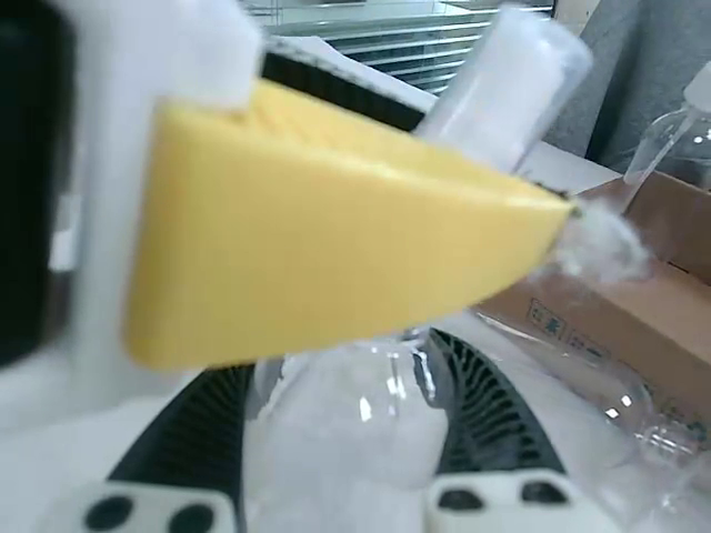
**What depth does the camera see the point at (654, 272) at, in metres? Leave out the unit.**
0.324

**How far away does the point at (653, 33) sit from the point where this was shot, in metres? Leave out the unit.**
0.422

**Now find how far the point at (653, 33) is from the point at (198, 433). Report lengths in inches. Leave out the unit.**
19.1

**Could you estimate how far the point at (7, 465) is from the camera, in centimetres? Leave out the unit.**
17.8

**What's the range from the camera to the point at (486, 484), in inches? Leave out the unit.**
3.0

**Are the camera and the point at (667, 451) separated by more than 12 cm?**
Yes

